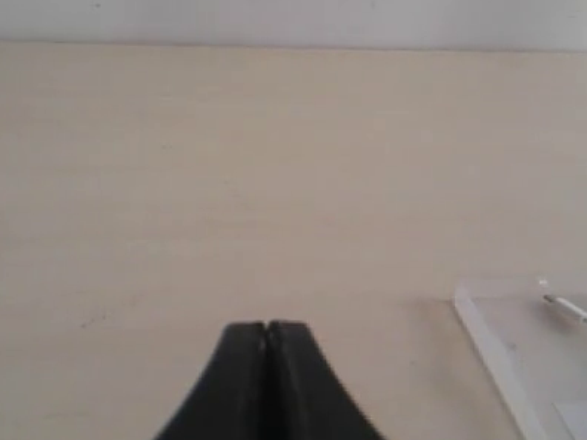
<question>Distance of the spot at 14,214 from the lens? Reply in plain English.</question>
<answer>Somewhere near 16.9 inches.</answer>
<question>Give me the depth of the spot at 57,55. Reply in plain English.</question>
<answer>Estimated at 23.9 inches.</answer>
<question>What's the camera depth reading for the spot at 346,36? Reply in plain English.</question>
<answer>About 26.7 inches from the camera.</answer>
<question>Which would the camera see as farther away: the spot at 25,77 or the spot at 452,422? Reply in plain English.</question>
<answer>My answer is the spot at 25,77.</answer>
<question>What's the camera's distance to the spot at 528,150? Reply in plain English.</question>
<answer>That's 22.2 inches.</answer>
